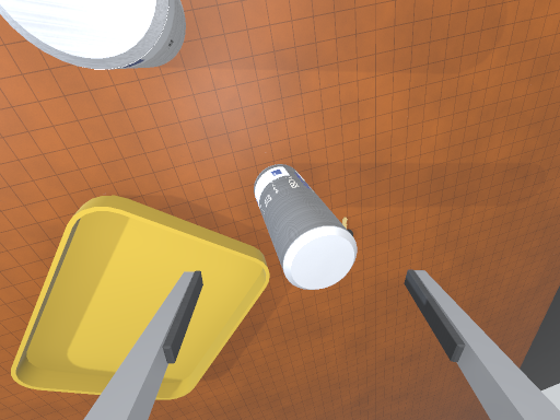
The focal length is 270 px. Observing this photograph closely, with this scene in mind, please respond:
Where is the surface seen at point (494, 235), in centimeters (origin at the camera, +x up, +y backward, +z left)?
(-4.0, -42.4, -33.7)

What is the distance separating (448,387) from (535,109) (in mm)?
643

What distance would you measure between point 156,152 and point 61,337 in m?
0.254

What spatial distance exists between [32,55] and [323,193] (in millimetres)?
275

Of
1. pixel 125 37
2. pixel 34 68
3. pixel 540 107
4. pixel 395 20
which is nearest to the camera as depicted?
pixel 125 37

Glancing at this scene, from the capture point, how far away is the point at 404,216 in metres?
0.360

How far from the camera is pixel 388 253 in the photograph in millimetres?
385

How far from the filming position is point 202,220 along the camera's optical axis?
29.3 cm

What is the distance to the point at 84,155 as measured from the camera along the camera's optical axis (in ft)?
0.778

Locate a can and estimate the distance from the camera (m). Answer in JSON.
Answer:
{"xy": [303, 230], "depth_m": 0.173}

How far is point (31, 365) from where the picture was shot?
321mm

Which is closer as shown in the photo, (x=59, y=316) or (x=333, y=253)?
(x=333, y=253)

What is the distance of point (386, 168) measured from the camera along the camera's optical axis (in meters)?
0.319

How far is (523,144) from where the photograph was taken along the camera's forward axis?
352 mm

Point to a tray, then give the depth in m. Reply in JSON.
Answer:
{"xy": [127, 293], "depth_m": 0.309}

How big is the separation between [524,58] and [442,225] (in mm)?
211

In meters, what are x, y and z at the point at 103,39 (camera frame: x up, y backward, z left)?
(0.069, -0.110, 0.072)

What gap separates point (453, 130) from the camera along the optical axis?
1.037 feet

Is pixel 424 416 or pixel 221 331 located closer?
pixel 221 331
